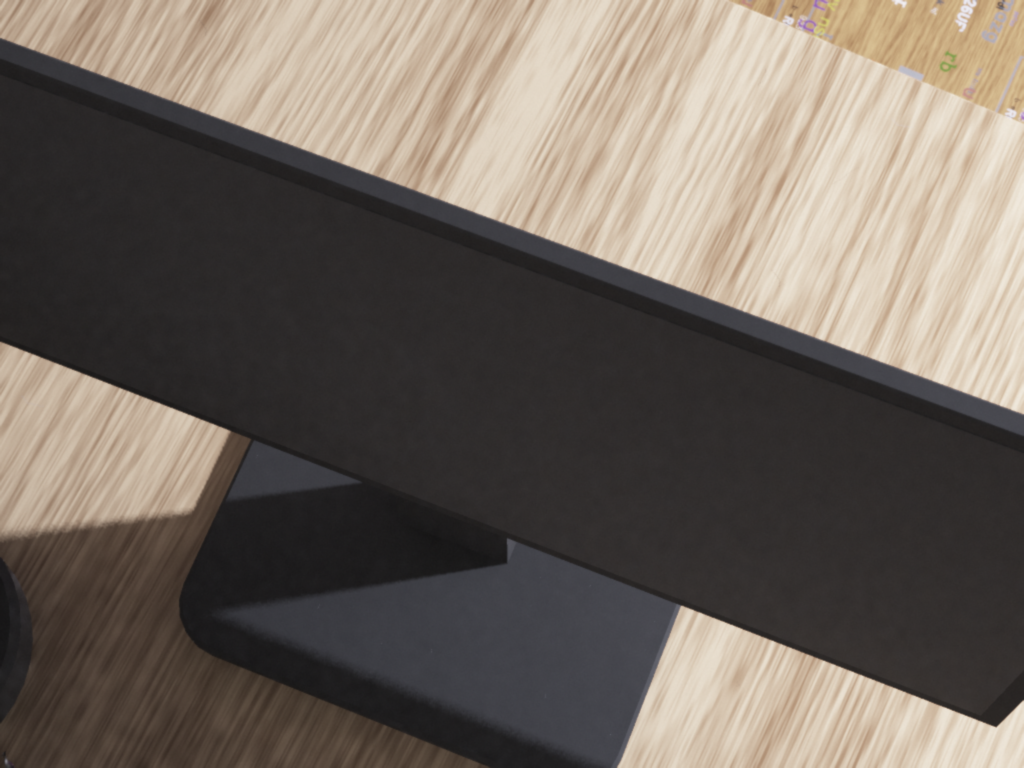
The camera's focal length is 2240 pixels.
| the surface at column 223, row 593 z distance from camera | 104.5 centimeters |
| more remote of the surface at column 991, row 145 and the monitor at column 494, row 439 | the surface at column 991, row 145 |
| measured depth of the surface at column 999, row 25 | 190.3 centimeters |
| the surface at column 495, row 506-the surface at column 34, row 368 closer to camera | the surface at column 495, row 506 |
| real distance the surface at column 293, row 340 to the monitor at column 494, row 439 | 8.5 centimeters |
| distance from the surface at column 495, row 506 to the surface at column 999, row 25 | 111.5 centimeters |
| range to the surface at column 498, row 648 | 103.6 centimeters |
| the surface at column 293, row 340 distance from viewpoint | 83.8 centimeters |
